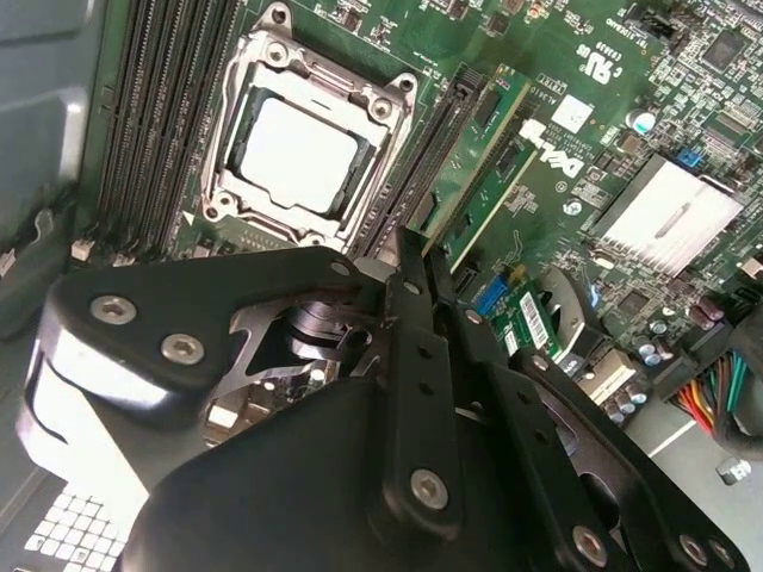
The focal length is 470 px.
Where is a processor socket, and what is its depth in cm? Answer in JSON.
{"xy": [308, 142], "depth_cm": 20.1}
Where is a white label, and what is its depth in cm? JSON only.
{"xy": [528, 306], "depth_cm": 20.4}
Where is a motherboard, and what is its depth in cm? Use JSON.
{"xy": [570, 143], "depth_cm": 20.3}
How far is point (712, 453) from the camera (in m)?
0.231
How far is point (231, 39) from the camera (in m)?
0.186
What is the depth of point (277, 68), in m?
0.188
